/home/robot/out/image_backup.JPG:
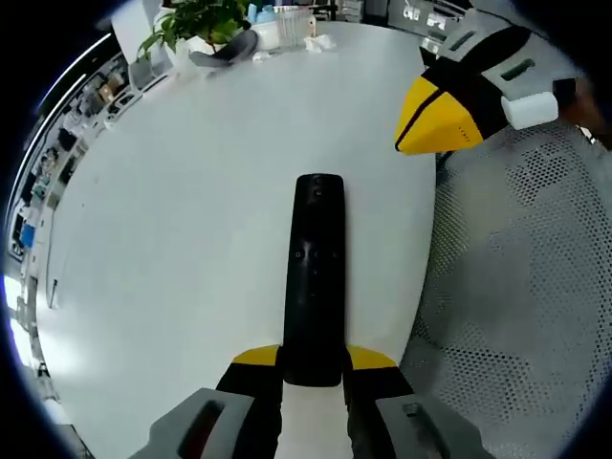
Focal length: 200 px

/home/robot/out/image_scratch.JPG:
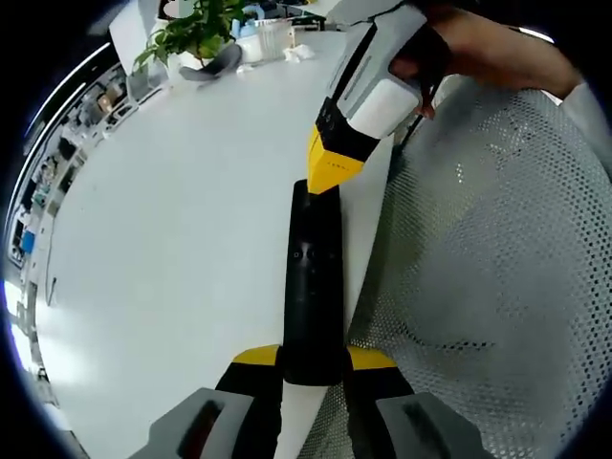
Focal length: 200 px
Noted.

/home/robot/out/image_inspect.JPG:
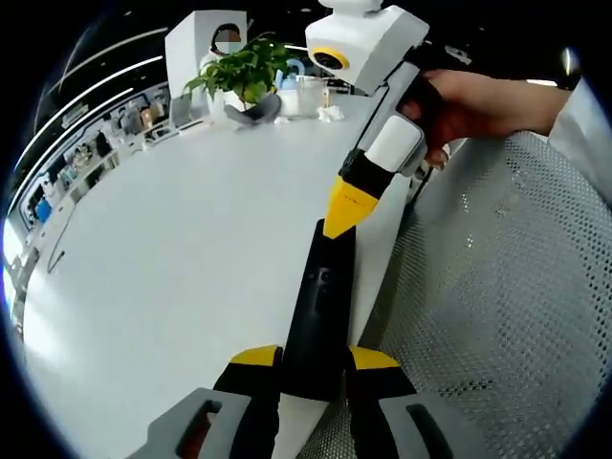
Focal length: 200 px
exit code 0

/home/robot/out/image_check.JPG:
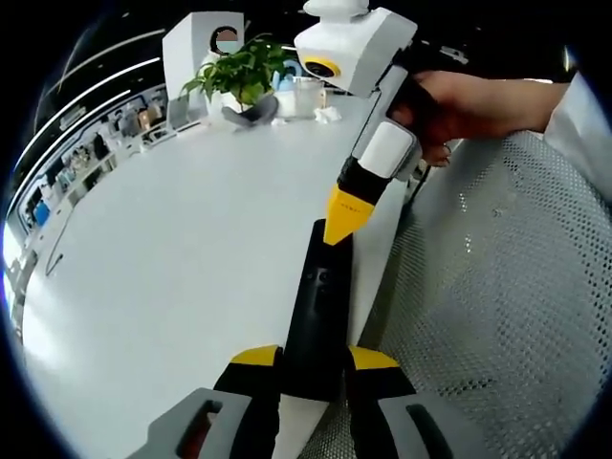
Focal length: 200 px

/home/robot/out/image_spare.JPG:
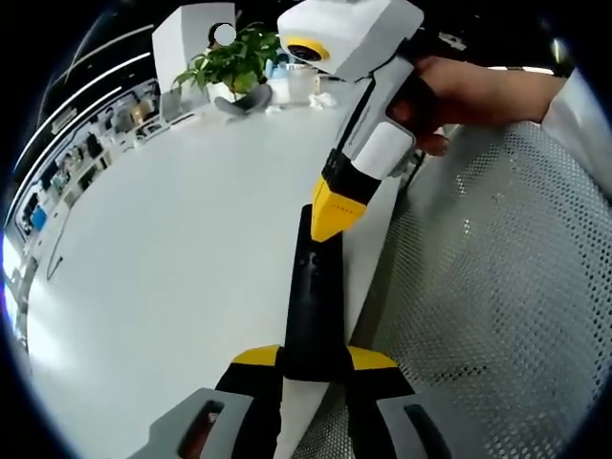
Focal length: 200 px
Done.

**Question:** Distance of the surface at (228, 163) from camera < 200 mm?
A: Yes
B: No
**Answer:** B

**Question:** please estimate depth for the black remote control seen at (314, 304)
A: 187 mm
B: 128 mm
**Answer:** B

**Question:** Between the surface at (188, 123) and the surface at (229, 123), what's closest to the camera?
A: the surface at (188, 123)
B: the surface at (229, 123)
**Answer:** B

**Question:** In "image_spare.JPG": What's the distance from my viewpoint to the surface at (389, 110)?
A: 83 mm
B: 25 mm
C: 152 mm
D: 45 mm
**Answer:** A

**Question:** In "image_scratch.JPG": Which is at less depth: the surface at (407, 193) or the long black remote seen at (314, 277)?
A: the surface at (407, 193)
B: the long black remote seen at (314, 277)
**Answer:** B

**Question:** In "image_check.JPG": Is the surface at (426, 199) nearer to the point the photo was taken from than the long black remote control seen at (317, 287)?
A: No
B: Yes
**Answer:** A

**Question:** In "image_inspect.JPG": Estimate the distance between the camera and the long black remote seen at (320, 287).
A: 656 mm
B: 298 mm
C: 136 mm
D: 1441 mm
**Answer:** C

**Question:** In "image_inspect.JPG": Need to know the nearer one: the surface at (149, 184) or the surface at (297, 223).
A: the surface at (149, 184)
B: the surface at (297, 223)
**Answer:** B

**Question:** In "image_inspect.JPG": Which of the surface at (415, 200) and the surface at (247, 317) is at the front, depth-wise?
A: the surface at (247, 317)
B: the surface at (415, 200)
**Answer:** A

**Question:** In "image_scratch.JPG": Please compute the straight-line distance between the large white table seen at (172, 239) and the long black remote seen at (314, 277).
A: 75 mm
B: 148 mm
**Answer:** B

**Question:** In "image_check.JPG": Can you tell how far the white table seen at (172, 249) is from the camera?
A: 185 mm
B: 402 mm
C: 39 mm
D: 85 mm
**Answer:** A

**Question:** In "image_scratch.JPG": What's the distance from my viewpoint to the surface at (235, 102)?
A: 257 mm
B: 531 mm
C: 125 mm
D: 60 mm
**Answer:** A

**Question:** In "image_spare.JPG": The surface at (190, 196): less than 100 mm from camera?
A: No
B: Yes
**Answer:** A

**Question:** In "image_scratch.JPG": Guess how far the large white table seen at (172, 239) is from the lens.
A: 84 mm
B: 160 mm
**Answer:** B

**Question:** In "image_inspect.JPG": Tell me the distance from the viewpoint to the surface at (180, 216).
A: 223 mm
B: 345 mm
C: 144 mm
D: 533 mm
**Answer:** A

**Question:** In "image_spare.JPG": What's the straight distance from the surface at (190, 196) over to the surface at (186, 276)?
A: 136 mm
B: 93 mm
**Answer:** A

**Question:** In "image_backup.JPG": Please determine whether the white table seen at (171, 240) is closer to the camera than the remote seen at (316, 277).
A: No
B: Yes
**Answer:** A

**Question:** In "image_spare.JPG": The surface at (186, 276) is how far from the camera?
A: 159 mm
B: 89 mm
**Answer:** A

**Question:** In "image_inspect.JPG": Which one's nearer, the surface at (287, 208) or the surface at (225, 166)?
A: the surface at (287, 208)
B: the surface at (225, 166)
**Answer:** A

